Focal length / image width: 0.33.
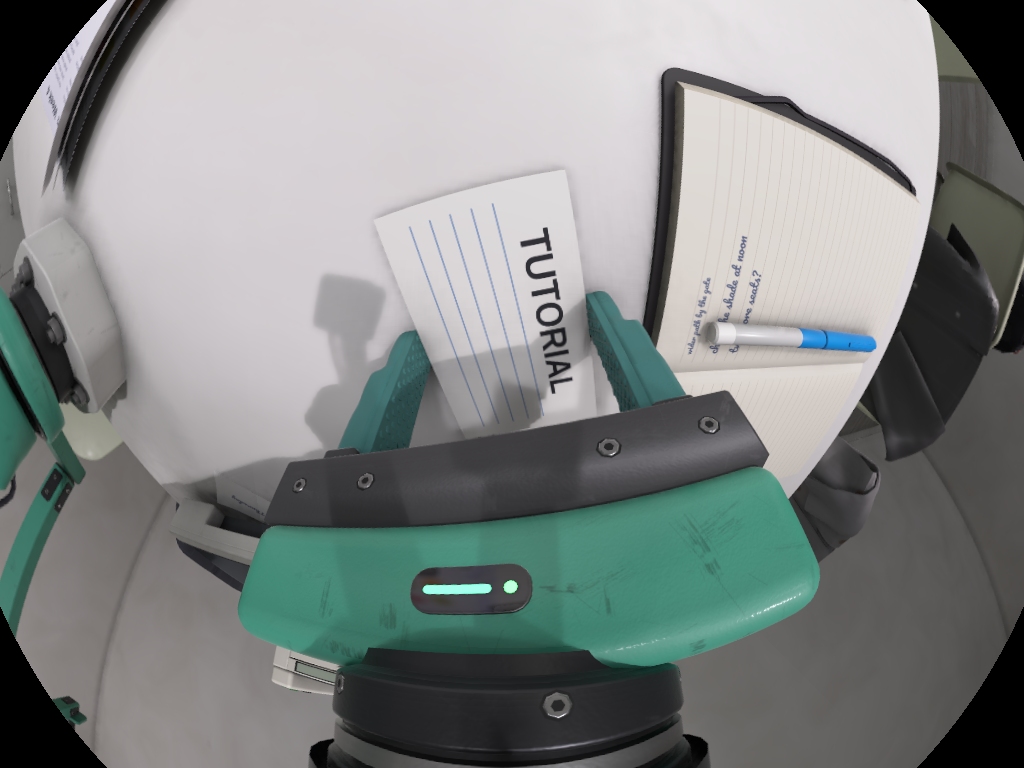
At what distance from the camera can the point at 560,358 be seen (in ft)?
0.520

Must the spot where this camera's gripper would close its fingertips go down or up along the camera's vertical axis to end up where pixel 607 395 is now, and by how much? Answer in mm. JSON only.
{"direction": "down", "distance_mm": 31}

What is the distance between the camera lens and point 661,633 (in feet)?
0.106

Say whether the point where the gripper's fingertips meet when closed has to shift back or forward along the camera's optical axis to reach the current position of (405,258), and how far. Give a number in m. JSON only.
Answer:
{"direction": "back", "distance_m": 0.025}

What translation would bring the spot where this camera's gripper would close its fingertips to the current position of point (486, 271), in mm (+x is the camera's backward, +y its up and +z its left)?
(20, 21, 7)

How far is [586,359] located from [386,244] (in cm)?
10.4

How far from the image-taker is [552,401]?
0.175 meters

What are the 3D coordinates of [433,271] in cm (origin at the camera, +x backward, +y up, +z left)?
(-13.0, 4.6, 3.2)

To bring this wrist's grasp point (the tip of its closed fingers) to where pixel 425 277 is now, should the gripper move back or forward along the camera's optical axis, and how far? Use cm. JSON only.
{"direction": "back", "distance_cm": 1.9}

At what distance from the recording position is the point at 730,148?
0.088m

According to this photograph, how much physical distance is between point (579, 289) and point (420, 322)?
71mm

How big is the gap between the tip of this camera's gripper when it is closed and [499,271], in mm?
28

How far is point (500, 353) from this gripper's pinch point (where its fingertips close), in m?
0.012

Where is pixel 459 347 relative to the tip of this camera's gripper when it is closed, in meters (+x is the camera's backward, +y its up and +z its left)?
(-0.003, -0.008, 0.020)

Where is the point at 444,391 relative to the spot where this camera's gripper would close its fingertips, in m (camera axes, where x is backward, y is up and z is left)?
(-0.019, -0.029, 0.031)

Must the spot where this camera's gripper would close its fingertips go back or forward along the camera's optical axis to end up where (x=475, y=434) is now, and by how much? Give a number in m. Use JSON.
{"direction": "forward", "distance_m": 0.039}

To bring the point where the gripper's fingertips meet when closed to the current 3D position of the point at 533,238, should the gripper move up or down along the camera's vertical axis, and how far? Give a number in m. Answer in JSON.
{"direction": "up", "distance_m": 0.032}

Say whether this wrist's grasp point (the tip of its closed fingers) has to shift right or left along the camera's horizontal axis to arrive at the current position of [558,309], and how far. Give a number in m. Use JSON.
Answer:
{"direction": "right", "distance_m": 0.024}

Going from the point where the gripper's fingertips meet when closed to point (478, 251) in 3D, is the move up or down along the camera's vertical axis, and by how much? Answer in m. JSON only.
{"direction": "up", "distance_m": 0.027}

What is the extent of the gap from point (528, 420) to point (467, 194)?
0.390ft
